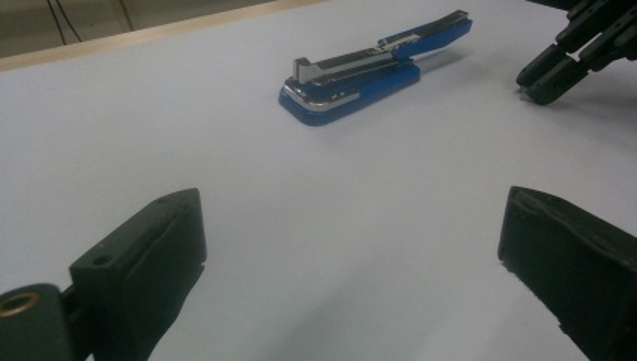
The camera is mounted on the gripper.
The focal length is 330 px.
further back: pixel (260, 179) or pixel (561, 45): Pixel (561, 45)
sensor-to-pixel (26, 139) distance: 24 cm
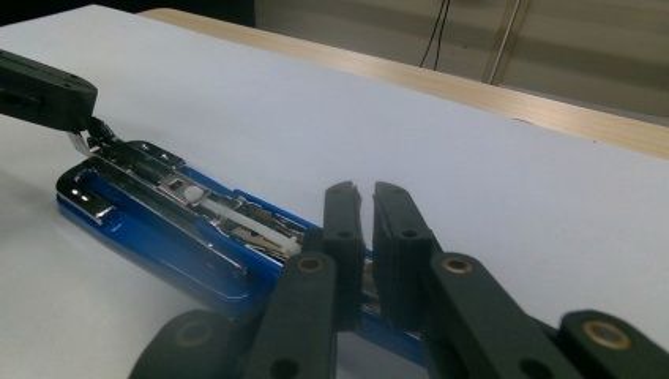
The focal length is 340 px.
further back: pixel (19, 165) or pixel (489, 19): Pixel (489, 19)
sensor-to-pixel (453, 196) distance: 20 cm
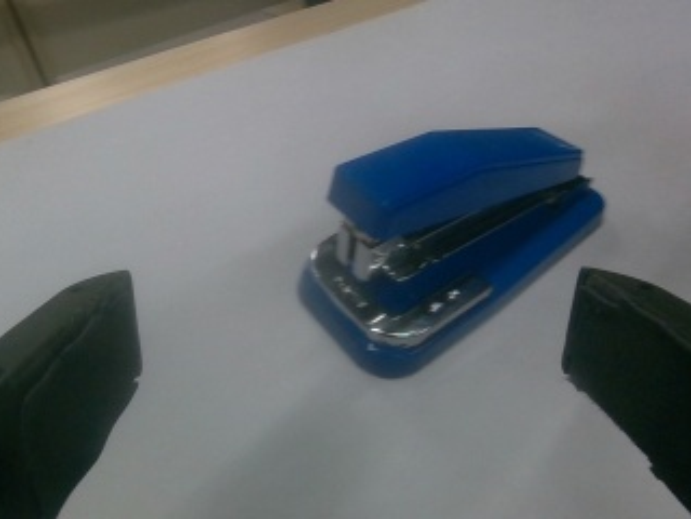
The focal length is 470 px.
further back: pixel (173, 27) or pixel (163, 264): Pixel (173, 27)
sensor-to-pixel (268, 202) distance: 22 cm
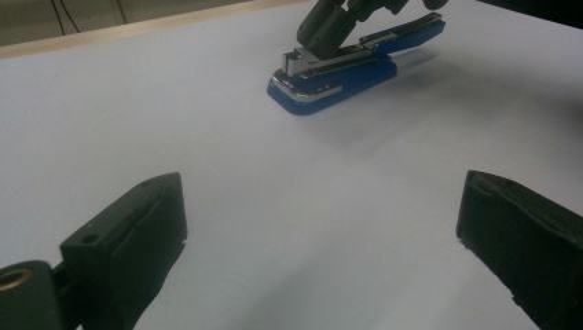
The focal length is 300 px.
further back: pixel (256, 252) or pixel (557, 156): Pixel (557, 156)
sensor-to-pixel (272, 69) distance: 31 cm
